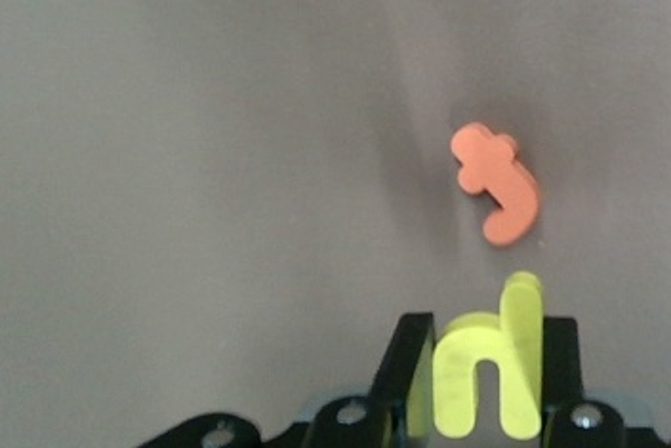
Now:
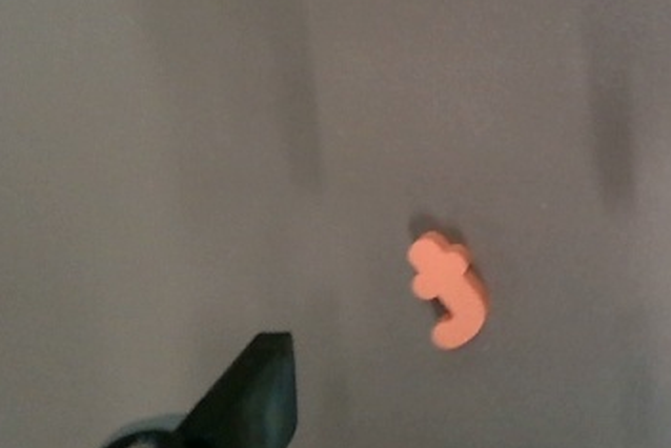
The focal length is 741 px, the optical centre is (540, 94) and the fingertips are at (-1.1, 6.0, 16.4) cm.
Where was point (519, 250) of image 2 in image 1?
[566, 139]
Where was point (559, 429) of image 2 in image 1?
[626, 325]
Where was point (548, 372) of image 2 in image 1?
[610, 264]
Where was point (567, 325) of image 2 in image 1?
[626, 211]
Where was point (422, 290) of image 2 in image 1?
[468, 183]
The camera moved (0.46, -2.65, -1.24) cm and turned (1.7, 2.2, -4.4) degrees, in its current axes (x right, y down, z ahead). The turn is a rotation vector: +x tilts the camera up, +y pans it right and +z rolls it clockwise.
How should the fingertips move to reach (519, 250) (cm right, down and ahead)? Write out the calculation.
Match in image 1: (566, 139)
Lens distortion: small
Without the rotation = (566, 139) rotated by (-1.7, -2.2, 4.4) degrees = (533, 162)
Shift in y = 162 - 250 = -88 px
Pixels from centre = 162 - 94 = 68 px
Depth = (focal length · move down - pixels from centre · move ahead) / shift = (741 · (-2.65) - 68 · (-1.24)) / (-88) = (-1963.65 - (-84.32)) / (-88) = -1879.33 / (-88) = 21.4 cm
Right of the camera = (x - centre x) · depth / focal length = (519 - 540) · 21.4 / 741 = -0.6 cm
Down from the camera = (y - centre y) · depth / focal length = (250 - 94) · 21.4 / 741 = 4.5 cm
From the fingertips = (right, down, depth) - fingertips = (-0.6, 4.5, 21.4) - (-1.1, 6.0, 16.4) = (0.5, -1.5, 5.0) cm
Between the fingers? no
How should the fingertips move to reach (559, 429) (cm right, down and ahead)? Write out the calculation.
Match in image 1: (626, 325)
Lens distortion: small
Without the rotation = (626, 325) rotated by (-1.7, -2.2, 4.4) degrees = (579, 353)
Shift in y = 353 - 429 = -76 px
Pixels from centre = 353 - 94 = 259 px
Depth = (focal length · move down - pixels from centre · move ahead) / shift = (741 · (-2.65) - 259 · (-1.24)) / (-76) = (-1963.65 - (-321.16)) / (-76) = -1642.49 / (-76) = 21.6 cm
Right of the camera = (x - centre x) · depth / focal length = (559 - 540) · 21.6 / 741 = 0.6 cm
Down from the camera = (y - centre y) · depth / focal length = (429 - 94) · 21.6 / 741 = 9.8 cm
From the fingertips = (right, down, depth) - fingertips = (0.6, 9.8, 21.6) - (-1.1, 6.0, 16.4) = (1.7, 3.8, 5.2) cm
Between the fingers? no
